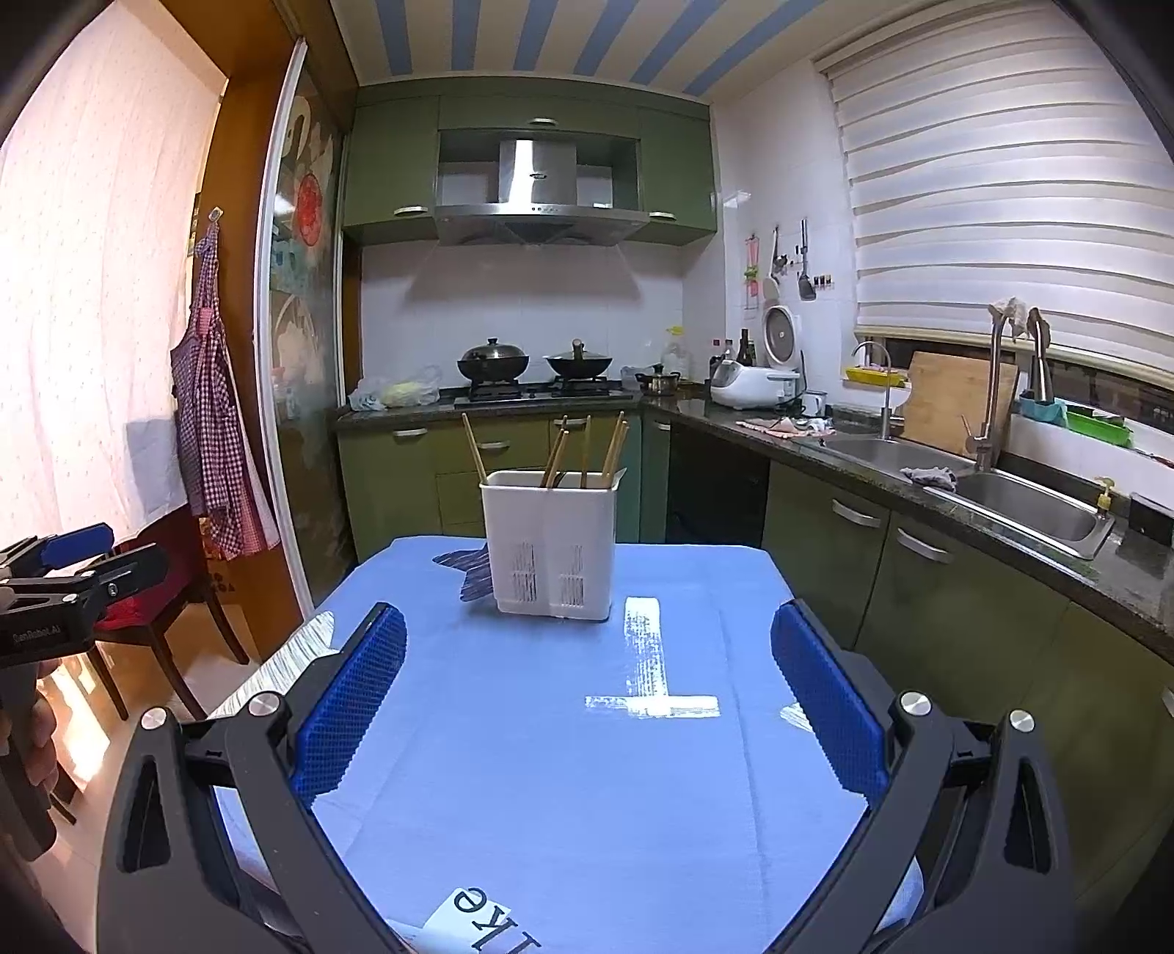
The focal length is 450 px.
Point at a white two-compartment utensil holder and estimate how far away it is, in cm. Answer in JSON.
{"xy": [552, 541], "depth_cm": 48.2}
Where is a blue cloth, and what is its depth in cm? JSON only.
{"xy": [670, 826], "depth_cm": 24.5}
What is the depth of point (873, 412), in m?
1.267
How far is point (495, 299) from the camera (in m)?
2.170
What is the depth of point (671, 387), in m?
2.121
